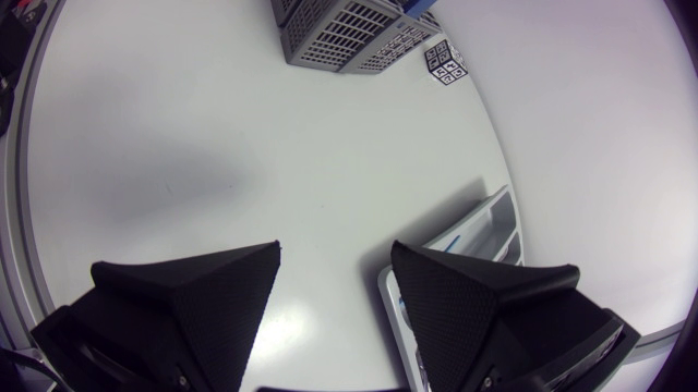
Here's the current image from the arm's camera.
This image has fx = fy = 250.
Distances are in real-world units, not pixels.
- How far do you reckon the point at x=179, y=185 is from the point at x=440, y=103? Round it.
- That's roughly 43 cm.
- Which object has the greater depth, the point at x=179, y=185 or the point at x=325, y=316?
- The point at x=325, y=316, I'd say.
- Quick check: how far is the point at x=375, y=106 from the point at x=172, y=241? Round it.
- I get 27 cm.
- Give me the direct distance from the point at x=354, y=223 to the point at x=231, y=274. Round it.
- My estimate is 18 cm.
